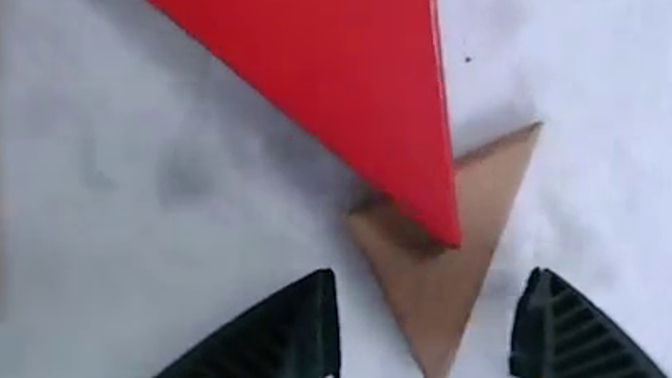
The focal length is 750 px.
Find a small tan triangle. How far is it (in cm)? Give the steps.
Location: (443, 268)
Opposite edges: (353, 209), (490, 262)
Size in the image = sqrt((490 - 353)**2 + (262 - 209)**2) = 147 px
Real size ~ 2.5 cm
Depth = focal length * real size / size in the image = 750 * 2.5 / 147 = 12.8 cm
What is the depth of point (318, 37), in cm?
11.8
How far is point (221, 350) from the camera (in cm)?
10.8
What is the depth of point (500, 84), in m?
0.127
